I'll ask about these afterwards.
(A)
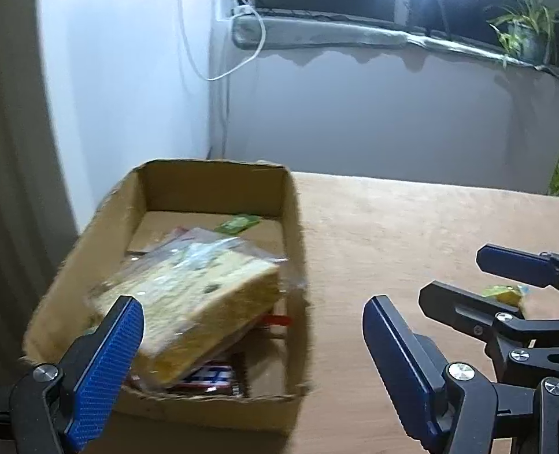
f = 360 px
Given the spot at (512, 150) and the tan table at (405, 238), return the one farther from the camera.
The spot at (512, 150)
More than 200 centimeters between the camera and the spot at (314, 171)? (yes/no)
No
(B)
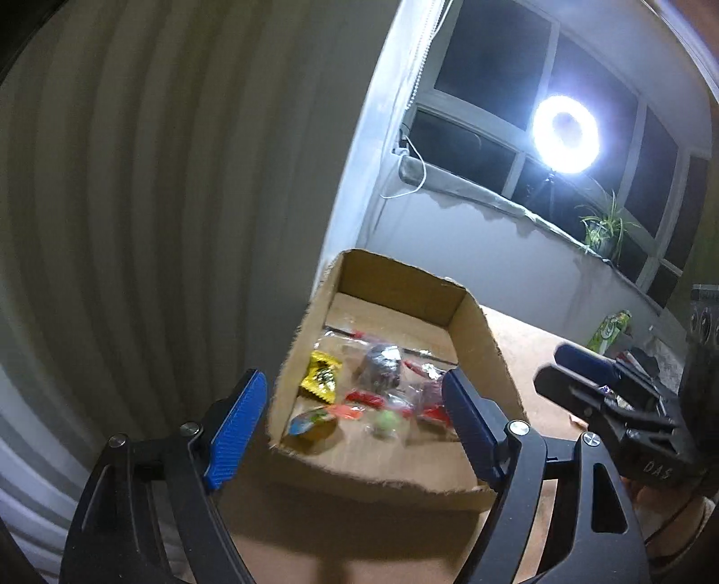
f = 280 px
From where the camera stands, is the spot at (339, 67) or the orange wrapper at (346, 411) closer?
The spot at (339, 67)
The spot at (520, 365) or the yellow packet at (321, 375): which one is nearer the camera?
The yellow packet at (321, 375)
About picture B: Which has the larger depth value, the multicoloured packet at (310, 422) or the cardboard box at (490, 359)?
The cardboard box
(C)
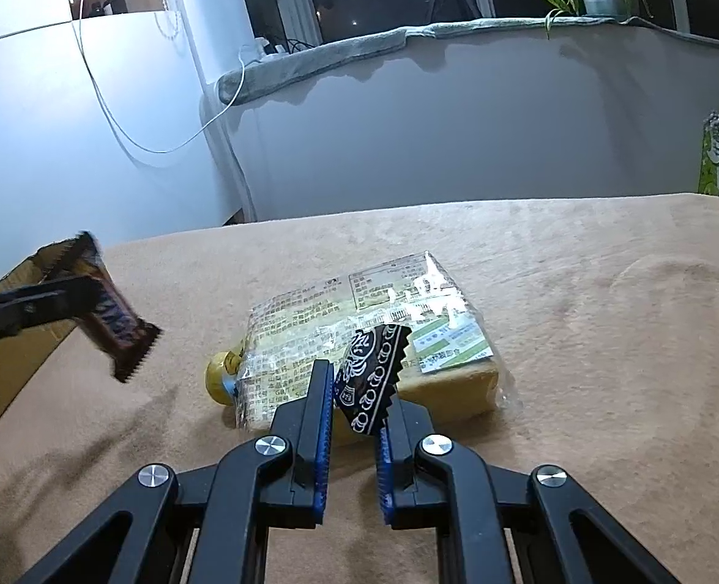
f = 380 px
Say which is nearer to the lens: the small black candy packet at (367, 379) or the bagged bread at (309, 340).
The small black candy packet
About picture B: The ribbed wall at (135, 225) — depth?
14.5 centimeters
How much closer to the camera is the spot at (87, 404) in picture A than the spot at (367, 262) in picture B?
25.9 centimeters
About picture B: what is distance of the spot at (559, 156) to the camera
65.4 centimeters
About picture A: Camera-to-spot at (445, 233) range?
39.1 centimeters
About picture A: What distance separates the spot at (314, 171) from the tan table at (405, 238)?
56.7 centimeters
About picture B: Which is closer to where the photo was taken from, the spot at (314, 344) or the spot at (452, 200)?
The spot at (314, 344)
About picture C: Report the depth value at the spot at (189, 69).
65.7 centimeters
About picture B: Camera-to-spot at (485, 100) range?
110.4 centimeters
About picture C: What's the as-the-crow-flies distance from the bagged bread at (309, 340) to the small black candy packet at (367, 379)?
6.7 centimeters
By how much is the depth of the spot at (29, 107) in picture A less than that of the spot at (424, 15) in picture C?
93.9 centimeters
